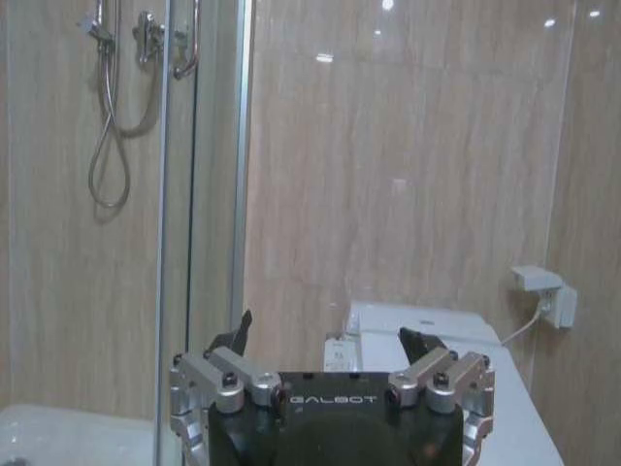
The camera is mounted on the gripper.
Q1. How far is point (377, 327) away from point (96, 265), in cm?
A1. ~99.6 centimetres

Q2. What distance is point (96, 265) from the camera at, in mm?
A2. ~1122 millimetres

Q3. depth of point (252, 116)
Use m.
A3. ~1.079 metres

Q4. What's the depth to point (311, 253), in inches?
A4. ~43.2 inches

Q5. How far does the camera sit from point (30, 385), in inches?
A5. ~43.6 inches

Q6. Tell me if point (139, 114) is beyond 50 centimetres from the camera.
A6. Yes

